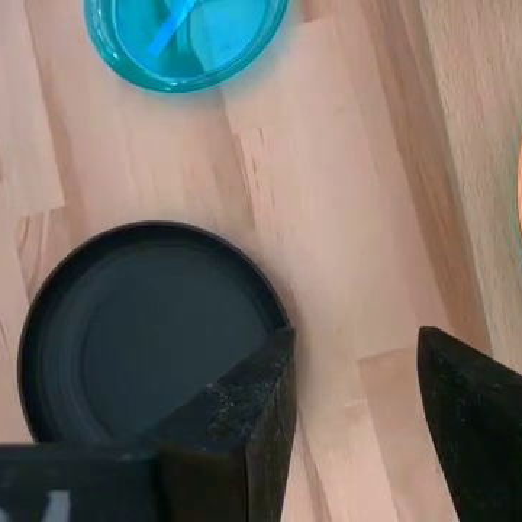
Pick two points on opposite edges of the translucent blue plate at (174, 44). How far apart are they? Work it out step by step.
Physical span ≈ 12.7 cm
Edges: (96, 46), (266, 46)
Span in pixels = 266 − 96 = 170 px
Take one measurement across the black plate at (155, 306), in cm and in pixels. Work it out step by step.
Physical span ≈ 18.9 cm
Edges: (23, 404), (235, 249)
Span in pixels = √((235 − 23)² + (404 − 249)²) = 263 px
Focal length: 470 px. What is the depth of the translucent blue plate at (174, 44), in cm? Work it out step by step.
Distance = focal length × physical span / span in pixels = 470 × 12.7 / 170 = 35.1 cm
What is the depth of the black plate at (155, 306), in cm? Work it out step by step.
Distance = focal length × physical span / span in pixels = 470 × 18.9 / 263 = 33.8 cm
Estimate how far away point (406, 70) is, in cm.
32.9
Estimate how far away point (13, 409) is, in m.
0.347
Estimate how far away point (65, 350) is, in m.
0.339
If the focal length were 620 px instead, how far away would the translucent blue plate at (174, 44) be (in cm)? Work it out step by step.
Distance = focal length × physical span / span in pixels = 620 × 12.7 / 170 = 46.3 cm
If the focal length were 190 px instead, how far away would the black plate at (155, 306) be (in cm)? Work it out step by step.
Distance = focal length × physical span / span in pixels = 190 × 18.9 / 263 = 13.7 cm
